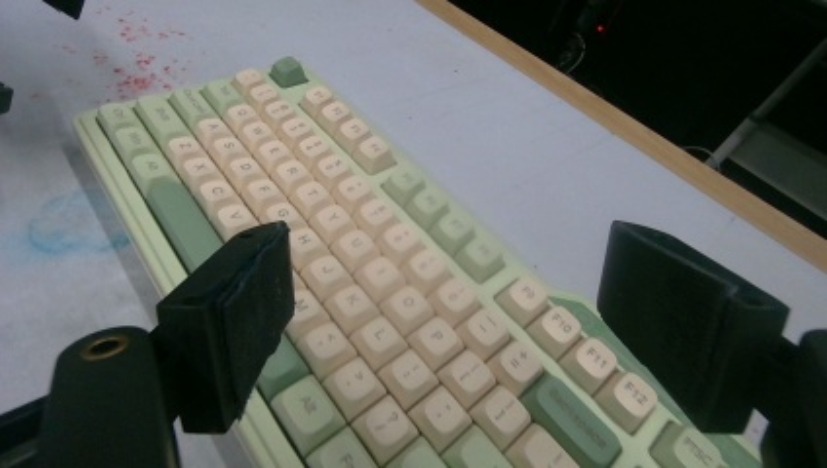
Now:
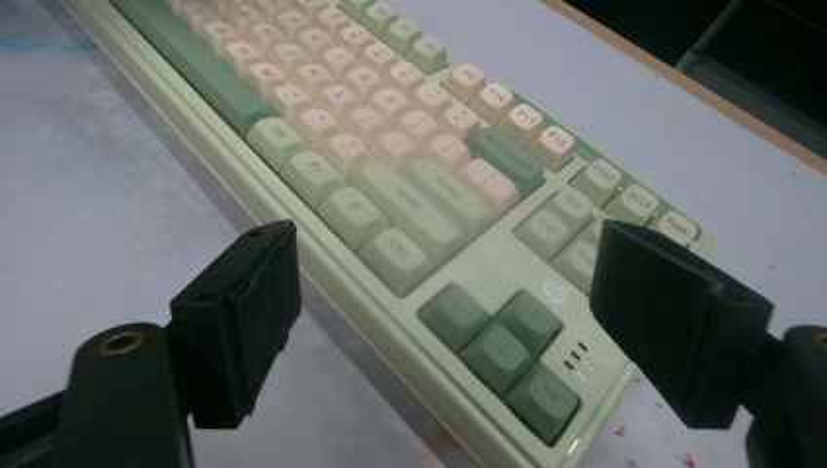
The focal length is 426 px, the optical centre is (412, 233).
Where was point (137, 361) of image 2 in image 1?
on the gripper
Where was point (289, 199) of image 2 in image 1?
out of view
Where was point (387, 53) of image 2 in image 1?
[435, 265]
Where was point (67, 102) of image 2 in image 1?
[88, 326]
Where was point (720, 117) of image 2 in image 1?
[814, 274]
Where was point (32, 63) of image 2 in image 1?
[61, 273]
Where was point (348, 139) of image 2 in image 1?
[387, 411]
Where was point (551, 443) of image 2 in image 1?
out of view
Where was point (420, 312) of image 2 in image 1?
out of view
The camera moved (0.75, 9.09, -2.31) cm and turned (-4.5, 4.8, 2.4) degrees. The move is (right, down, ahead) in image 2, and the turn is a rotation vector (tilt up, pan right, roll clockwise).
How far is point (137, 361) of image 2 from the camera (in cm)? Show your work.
Same point in image 1: it moves with the camera, so can't triangulate
Depth ≈ 6.0 cm
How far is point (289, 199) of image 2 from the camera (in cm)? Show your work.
Same point in image 1: out of view, so can't triangulate
Depth ≈ 16.0 cm
